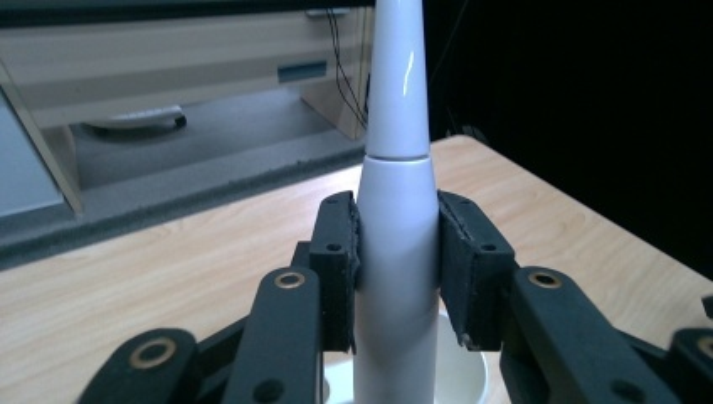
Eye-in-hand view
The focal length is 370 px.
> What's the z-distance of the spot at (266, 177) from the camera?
Depth: 154.3 cm.
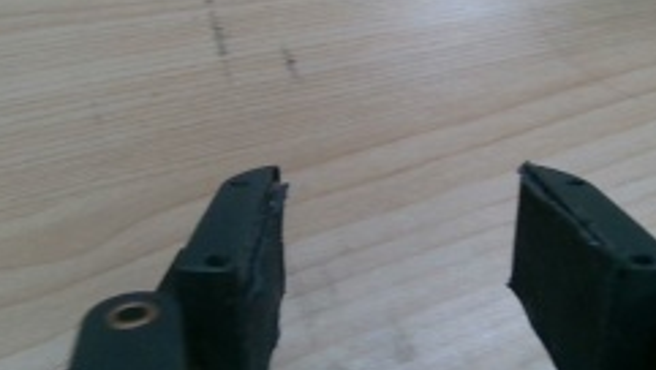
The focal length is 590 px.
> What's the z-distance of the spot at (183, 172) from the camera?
Depth: 17.3 cm.
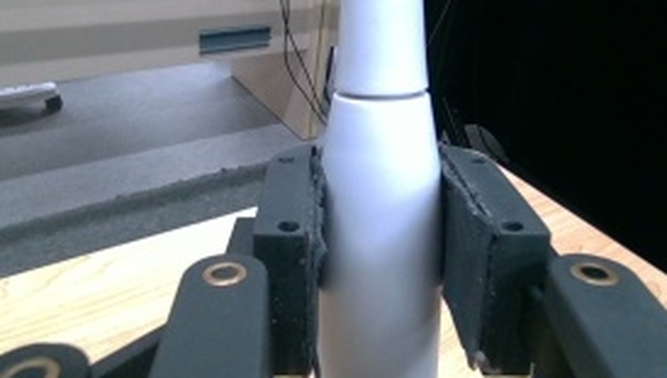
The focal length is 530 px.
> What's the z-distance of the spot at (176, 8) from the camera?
Depth: 131.9 cm.
